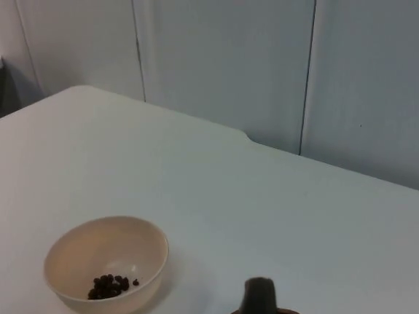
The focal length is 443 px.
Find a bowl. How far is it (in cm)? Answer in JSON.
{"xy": [107, 266], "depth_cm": 59.9}
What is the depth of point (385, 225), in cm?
68.5
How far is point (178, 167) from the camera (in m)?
0.819
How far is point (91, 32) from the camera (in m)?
1.019
